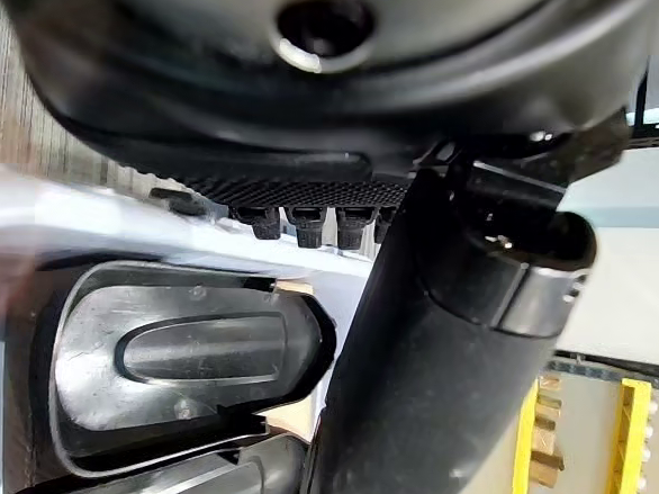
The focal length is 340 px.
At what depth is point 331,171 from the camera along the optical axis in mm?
66

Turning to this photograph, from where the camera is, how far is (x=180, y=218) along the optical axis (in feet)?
0.618

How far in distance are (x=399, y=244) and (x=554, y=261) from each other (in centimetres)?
2.6

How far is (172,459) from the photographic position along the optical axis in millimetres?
249

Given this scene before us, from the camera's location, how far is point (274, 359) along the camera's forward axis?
1.103 feet

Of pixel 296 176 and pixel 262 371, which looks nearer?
pixel 296 176

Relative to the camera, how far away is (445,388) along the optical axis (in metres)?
0.063

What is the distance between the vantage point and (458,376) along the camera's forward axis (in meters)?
0.061

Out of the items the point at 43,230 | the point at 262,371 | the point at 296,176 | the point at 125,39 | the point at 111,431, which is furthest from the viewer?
the point at 262,371

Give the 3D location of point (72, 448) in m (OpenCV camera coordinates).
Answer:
(-0.170, 0.133, 0.222)

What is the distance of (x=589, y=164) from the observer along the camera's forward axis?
0.061m

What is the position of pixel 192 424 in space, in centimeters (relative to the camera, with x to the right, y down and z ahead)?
(-11.3, 14.8, 27.9)

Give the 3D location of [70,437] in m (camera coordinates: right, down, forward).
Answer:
(-0.173, 0.127, 0.225)

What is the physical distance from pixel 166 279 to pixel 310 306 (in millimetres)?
150

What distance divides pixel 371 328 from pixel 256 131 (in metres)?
0.043

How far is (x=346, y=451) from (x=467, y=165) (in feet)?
0.221

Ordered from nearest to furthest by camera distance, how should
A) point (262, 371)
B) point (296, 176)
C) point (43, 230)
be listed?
point (296, 176)
point (43, 230)
point (262, 371)

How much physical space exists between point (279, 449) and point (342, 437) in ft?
0.936

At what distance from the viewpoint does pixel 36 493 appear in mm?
199

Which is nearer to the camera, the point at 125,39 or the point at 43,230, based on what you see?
the point at 125,39

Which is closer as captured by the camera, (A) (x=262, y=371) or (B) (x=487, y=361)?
(B) (x=487, y=361)

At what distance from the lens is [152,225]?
0.581 feet
